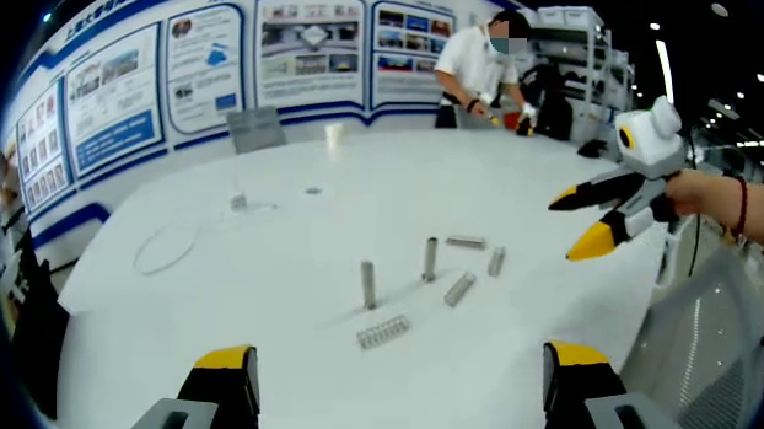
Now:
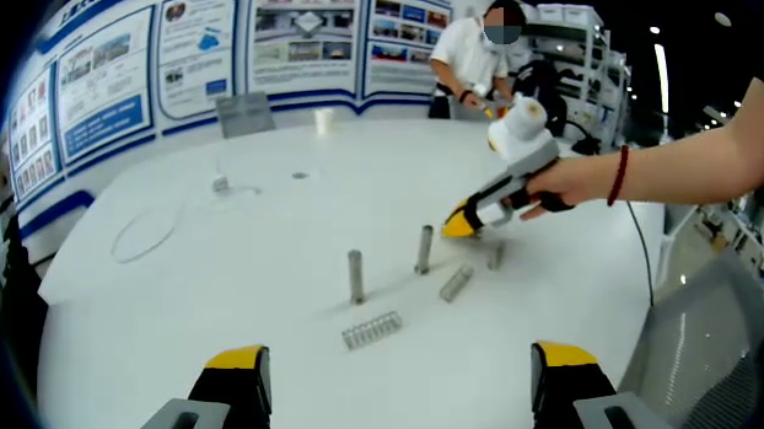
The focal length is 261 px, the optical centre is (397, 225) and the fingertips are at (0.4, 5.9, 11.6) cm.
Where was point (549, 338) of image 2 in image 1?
[559, 338]
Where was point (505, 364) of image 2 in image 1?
[507, 361]
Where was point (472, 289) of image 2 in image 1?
[474, 294]
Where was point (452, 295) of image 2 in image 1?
[456, 300]
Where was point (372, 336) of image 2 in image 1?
[383, 338]
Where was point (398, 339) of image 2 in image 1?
[407, 341]
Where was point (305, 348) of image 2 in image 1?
[322, 350]
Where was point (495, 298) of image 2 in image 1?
[497, 301]
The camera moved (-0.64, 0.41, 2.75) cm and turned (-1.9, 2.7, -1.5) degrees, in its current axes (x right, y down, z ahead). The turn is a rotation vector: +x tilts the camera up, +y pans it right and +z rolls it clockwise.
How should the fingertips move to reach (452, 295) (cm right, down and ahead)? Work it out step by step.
Same point in image 1: (456, 300)
Lens distortion: small
With the camera's turn undone = (456, 300) rotated by (1.9, -2.7, 1.5) degrees = (441, 291)
Disparity in x = 441 - 452 = -11 px
Pixels from centre = 441 - 397 = 44 px
Depth = (focal length * move right - pixels from centre * move ahead) / disparity = (261 * (-0.64) - 44 * 2.75) / (-11) = (-167.04 - 121) / (-11) = -288.04 / (-11) = 26.2 cm
Right of the camera: about 5.8 cm
Down from the camera: about 7.3 cm
From the fingertips = (right, down, depth) - fingertips = (5.8, 7.3, 26.2) - (0.4, 5.9, 11.6) = (5.4, 1.4, 14.6) cm
Between the fingers? no
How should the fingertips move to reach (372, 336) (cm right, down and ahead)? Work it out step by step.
Same point in image 1: (383, 338)
Lens distortion: small
With the camera's turn undone = (383, 338) rotated by (1.9, -2.7, 1.5) degrees = (368, 328)
Disparity in y = 328 - 336 = -8 px, too small to triangulate
Depth by eye: about 21.3 cm
Right of the camera: about -2.2 cm
Down from the camera: about 9.7 cm
From the fingertips = (right, down, depth) - fingertips = (-2.2, 9.7, 21.3) - (0.4, 5.9, 11.6) = (-2.6, 3.8, 9.7) cm
Between the fingers? no
